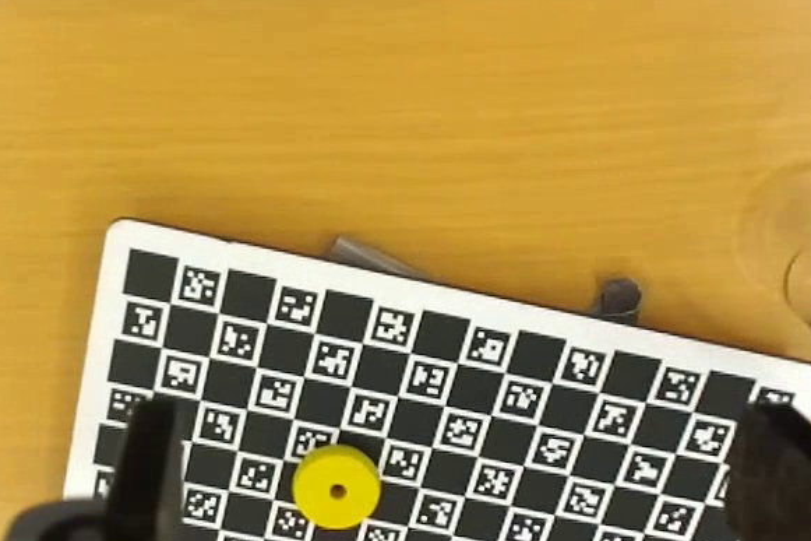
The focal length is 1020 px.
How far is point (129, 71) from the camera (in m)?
0.403
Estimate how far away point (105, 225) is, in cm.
42.3
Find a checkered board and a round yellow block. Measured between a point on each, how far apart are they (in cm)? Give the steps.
Checkered board: pixel (538, 417), depth ≈ 42.7 cm
Round yellow block: pixel (334, 480), depth ≈ 42.7 cm
Gap in the image plane ≈ 8.9 cm
Depth gap = 42.7 - 42.7 = 0.0 cm
Distance = √(gap in the image plane² + depth gap²) = √(8.9² + 0.0²) = 8.9 cm
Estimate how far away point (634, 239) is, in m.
0.416
